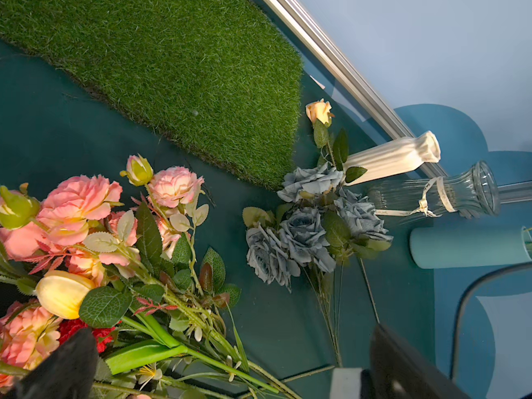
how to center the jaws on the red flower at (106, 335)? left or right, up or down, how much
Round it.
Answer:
11 centimetres left and 13 centimetres down should do it.
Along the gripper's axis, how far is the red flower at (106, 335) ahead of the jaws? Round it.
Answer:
Close to 9 centimetres.
